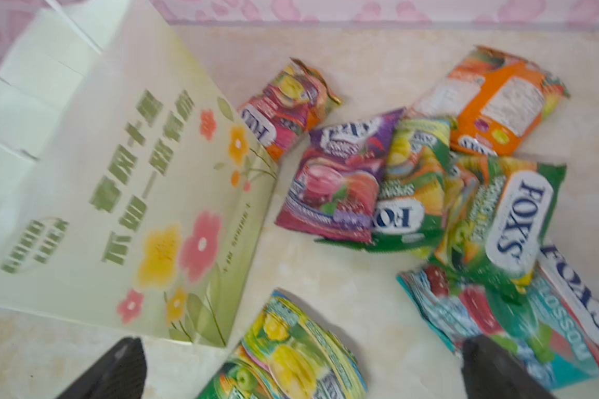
Is the lone green packet located at x=278, y=396 beyond where the jaws end up after a 17 centimetres advance along their pointing direction? (Y/N)
N
how far r the fingers from the teal packet located at x=560, y=319
Give it in centimetres.
28.6 centimetres
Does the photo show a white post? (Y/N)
N
